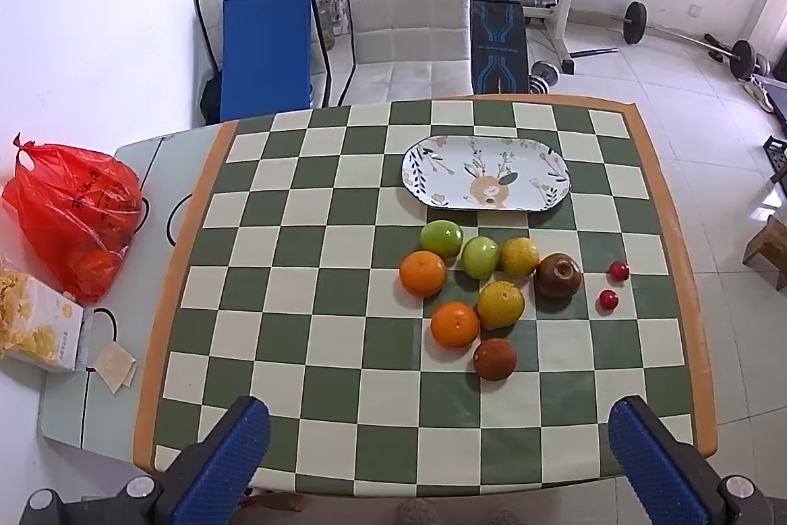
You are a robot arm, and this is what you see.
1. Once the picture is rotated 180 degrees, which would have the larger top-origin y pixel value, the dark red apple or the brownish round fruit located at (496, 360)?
the dark red apple
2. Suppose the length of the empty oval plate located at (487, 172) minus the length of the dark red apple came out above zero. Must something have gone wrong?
no
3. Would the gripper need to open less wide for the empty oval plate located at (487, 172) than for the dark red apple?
no
